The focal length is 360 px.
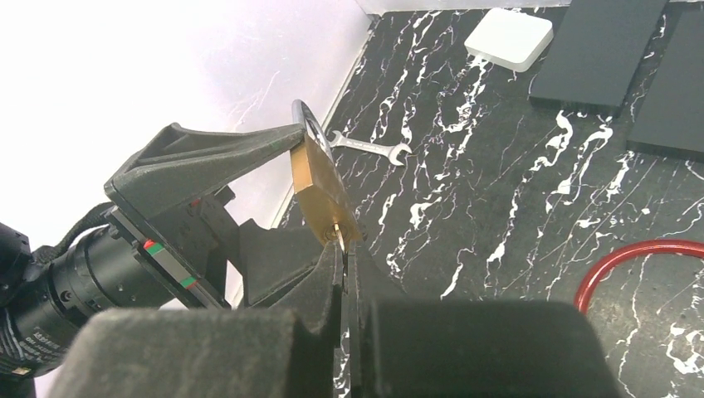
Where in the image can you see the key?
(339, 236)

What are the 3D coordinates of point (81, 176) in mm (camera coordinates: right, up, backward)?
(-372, 36, -489)

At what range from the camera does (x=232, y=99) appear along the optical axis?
23.90 inches

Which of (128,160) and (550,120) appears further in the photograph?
(550,120)

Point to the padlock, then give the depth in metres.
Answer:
(320,186), 0.151 metres

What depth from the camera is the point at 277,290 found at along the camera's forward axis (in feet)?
0.615

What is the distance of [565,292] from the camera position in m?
0.389

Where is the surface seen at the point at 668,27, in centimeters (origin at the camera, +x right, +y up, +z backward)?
(36.7, 20.3, -41.4)

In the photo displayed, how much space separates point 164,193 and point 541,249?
15.90 inches

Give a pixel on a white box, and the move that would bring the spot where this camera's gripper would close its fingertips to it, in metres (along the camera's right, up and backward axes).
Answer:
(509,39), offset (0.230, 0.249, -0.356)

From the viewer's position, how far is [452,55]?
0.579m

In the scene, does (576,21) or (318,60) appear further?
(318,60)

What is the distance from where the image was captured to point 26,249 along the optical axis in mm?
184

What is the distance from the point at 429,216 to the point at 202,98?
1.315 ft

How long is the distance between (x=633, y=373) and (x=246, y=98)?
0.637m

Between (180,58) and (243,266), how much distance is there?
44.6 cm

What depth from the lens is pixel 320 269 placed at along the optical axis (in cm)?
10.9

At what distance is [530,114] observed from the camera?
0.476 metres

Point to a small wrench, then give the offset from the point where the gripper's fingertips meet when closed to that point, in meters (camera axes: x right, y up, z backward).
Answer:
[369,148], offset (0.037, 0.109, -0.460)

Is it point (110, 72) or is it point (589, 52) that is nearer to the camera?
point (589, 52)

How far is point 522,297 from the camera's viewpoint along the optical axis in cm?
41.2
